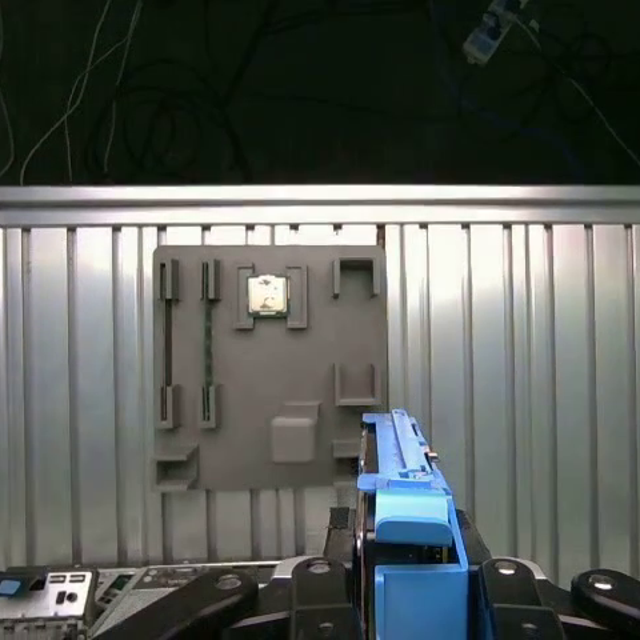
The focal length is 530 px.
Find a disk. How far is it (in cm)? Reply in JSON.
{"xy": [404, 500], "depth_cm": 12.4}
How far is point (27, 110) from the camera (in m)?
1.272
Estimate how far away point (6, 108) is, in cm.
127.0
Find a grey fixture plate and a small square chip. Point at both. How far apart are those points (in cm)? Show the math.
Grey fixture plate: at (271, 367), depth ≈ 47.0 cm
Small square chip: at (267, 295), depth ≈ 46.0 cm
Difference across the image ≈ 6.3 cm
Depth difference = 47.0 - 46.0 = 1.0 cm
Straight-line distance = √(difference across the image² + depth difference²) = √(6.3² + 1.0²) = 6.4 cm
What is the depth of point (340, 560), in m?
0.112
